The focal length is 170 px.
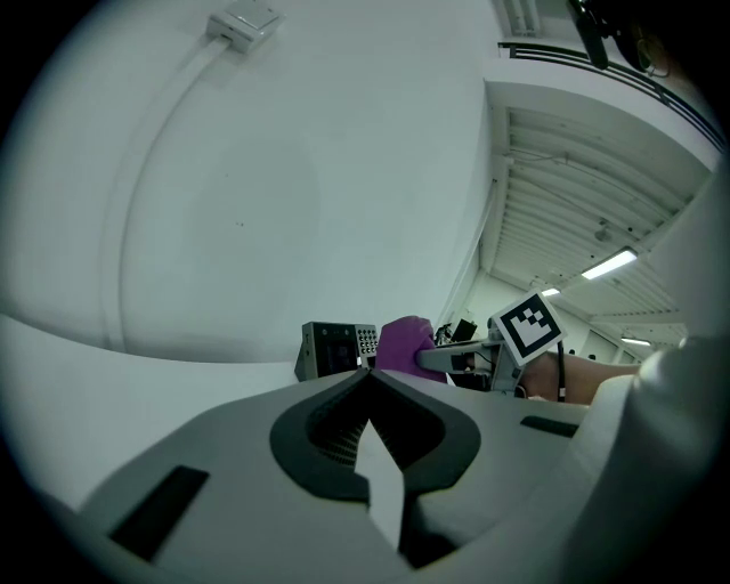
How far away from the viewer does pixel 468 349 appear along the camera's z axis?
0.193m

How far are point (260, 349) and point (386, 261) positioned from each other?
440 millimetres

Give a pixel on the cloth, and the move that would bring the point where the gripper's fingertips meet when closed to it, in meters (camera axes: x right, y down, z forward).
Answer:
(405,345), offset (0.053, 0.030, 0.142)

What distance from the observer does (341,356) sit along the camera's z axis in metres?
0.269

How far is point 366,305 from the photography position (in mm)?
587

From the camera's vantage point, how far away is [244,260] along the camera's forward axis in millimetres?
252

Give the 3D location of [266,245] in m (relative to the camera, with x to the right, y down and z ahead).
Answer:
(-0.172, -0.078, 0.271)

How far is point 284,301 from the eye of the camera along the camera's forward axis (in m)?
0.345

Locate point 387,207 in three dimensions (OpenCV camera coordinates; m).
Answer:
(0.061, -0.234, 0.451)

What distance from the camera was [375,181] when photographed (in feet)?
1.253

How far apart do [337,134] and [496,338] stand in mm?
425

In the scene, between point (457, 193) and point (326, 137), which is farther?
point (457, 193)

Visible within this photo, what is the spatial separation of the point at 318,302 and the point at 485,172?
5.530ft

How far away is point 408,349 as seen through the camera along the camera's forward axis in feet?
0.818

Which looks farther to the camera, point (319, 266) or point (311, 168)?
point (319, 266)

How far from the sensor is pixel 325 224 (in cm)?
34.0

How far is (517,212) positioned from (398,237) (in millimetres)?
2791

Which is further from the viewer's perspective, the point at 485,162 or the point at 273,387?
the point at 485,162
